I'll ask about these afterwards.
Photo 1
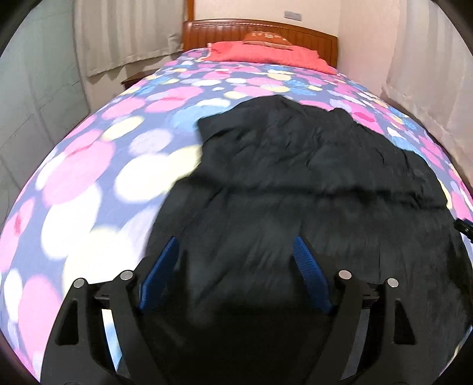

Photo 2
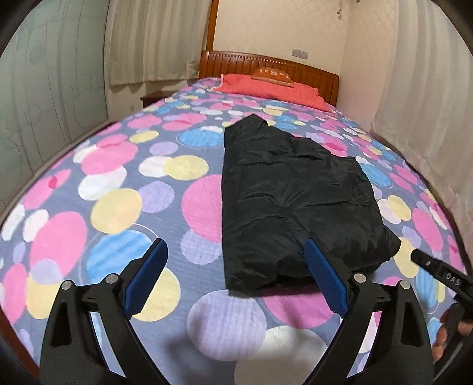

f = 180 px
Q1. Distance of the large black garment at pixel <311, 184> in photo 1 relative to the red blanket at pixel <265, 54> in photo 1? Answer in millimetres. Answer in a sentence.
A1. The distance is about 1217 mm.

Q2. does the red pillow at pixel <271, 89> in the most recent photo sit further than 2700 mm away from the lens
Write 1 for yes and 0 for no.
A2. 0

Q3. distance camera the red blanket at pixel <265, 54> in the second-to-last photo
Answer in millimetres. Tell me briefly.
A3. Somewhere near 982 mm.

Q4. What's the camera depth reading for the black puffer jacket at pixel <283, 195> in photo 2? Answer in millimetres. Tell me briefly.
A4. Maybe 218 mm.

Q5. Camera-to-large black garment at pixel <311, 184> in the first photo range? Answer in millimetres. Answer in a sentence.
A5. It's 204 mm away.

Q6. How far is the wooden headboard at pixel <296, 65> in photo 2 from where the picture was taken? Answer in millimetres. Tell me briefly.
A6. Estimated at 1465 mm.

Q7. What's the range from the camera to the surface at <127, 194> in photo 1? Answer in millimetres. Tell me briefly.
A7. About 206 mm from the camera.

